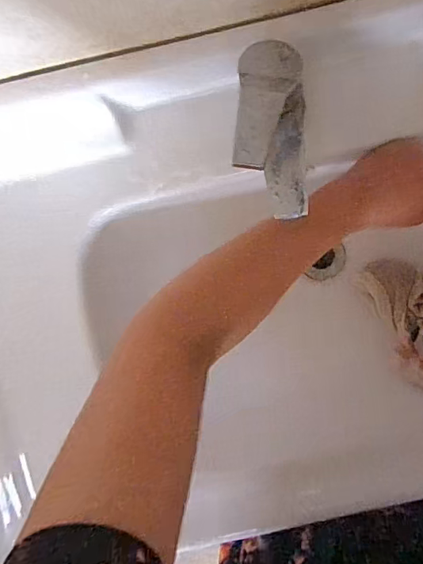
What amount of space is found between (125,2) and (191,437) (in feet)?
1.001

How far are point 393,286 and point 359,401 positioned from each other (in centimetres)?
15.1

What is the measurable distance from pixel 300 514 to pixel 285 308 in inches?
8.83

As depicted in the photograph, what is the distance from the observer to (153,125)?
0.448 metres

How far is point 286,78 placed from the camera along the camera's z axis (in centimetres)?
31.6

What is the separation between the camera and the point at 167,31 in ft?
1.222

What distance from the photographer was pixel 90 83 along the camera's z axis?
41.6 cm

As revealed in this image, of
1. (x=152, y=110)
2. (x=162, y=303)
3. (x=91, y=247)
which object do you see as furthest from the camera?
(x=91, y=247)

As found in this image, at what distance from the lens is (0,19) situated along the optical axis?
331mm

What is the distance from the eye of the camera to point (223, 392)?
0.531 meters

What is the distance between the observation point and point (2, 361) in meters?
0.523

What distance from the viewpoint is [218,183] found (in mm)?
476

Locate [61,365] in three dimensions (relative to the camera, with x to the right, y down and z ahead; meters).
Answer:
(-0.147, 0.082, 0.528)

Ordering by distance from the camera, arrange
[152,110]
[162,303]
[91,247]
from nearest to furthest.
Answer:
[162,303] → [152,110] → [91,247]

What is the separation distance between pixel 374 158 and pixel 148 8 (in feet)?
0.770

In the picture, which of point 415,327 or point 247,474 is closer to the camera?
point 415,327

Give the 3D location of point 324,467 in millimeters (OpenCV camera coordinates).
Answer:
(135, 212, 533)

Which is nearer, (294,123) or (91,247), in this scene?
(294,123)

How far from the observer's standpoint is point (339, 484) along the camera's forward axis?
52.6 centimetres

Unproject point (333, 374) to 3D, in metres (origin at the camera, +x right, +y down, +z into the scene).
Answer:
(0.153, 0.112, 0.552)

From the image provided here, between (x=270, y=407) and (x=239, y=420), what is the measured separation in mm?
39

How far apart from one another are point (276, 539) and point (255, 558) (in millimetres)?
33

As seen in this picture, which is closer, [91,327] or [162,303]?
[162,303]
